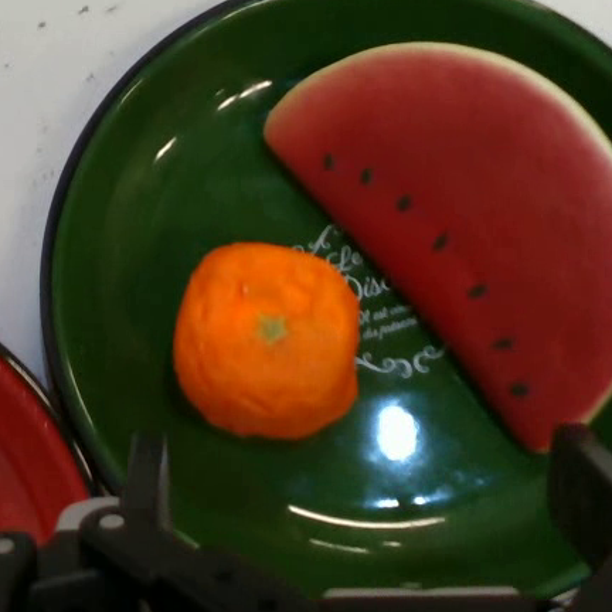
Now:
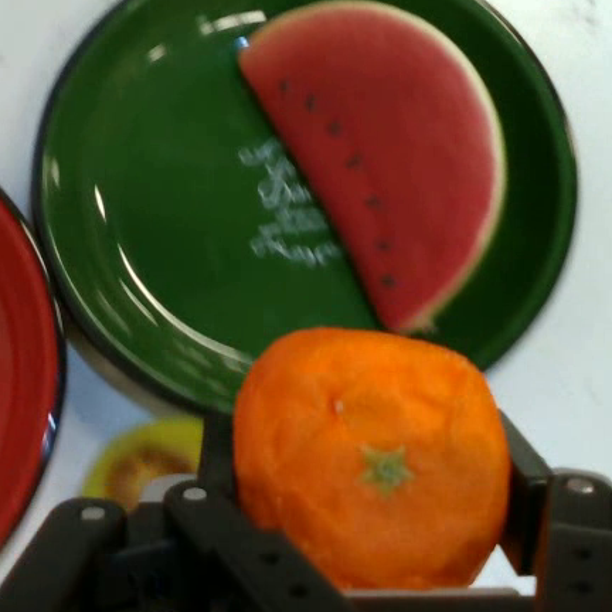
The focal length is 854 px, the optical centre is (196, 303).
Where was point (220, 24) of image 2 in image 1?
[240, 96]
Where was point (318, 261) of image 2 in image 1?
[416, 370]
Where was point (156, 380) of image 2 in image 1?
hidden
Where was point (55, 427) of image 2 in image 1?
out of view
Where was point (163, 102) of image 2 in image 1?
[188, 202]
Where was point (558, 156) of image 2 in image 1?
out of view
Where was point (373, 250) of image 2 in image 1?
[488, 353]
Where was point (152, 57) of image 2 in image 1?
[165, 150]
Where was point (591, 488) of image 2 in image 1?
out of view
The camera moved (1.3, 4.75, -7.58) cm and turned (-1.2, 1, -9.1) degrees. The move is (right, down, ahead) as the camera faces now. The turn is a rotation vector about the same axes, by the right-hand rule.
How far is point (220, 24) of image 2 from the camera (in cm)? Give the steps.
Same point in image 1: (240, 96)
Lens distortion: small
With the camera's turn undone = (240, 96) rotated by (1.2, -1, 9.1) degrees = (259, 86)
Parallax in y = 86 - 24 = 62 px
Pixels from centre = 86 - 303 = -217 px
Depth = (focal length × move down - pixels from centre × move ahead) / parallax = (854 × 4.75 - (-217) × (-7.58)) / 62 = (4056.5 - 1644.86) / 62 = 2411.64 / 62 = 38.9 cm
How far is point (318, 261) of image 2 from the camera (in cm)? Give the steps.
Same point in image 1: (416, 370)
Lens distortion: small
With the camera's turn undone = (416, 370) rotated by (1.2, -1, 9.1) degrees = (388, 384)
Parallax in y = 384 - 261 = 123 px
Pixels from centre = 384 - 303 = 81 px
Depth = (focal length × move down - pixels from centre × move ahead) / parallax = (854 × 4.75 - 81 × (-7.58)) / 123 = (4056.5 - (-613.98)) / 123 = 4670.48 / 123 = 38.0 cm
